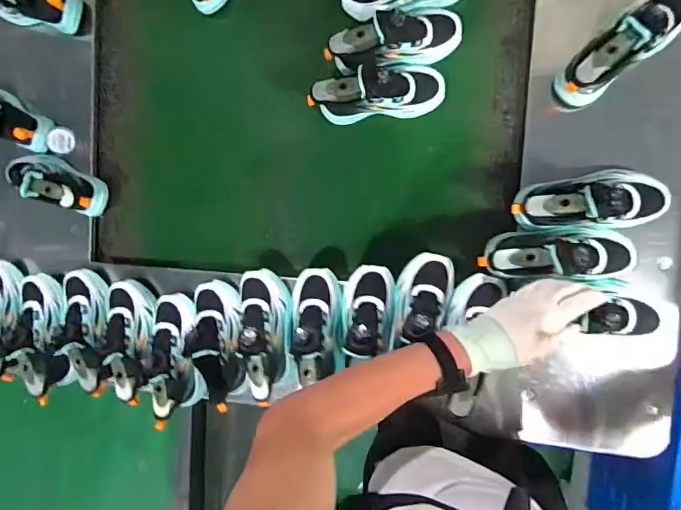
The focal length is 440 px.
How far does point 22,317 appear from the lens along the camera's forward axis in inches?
31.52

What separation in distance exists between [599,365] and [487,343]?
0.281 meters

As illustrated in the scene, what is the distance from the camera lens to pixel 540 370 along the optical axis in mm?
681

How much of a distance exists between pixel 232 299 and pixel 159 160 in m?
0.366

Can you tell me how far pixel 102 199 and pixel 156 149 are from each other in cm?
16.1

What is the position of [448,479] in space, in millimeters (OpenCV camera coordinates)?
(132, 275, 534)

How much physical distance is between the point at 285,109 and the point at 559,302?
2.574 ft

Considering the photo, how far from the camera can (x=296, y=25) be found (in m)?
1.015

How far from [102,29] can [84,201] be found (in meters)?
0.339

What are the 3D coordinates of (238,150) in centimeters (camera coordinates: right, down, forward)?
(-23.6, -24.3, 101.4)

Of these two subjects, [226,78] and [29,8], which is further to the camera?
[226,78]

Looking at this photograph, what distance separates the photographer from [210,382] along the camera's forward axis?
71.1 centimetres

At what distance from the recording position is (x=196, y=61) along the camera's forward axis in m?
0.919

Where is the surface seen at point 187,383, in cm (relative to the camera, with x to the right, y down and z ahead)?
(-26.4, 22.3, 75.5)

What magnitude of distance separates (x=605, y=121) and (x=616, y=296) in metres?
0.267

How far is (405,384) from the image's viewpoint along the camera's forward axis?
0.479 m

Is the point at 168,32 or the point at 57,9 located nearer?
the point at 57,9

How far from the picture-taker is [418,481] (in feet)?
1.731

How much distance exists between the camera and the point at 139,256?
892mm

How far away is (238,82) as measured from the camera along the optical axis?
0.992 metres

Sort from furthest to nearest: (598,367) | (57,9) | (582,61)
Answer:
(57,9) → (598,367) → (582,61)

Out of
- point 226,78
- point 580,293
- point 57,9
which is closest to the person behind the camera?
point 580,293

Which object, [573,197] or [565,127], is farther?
[565,127]
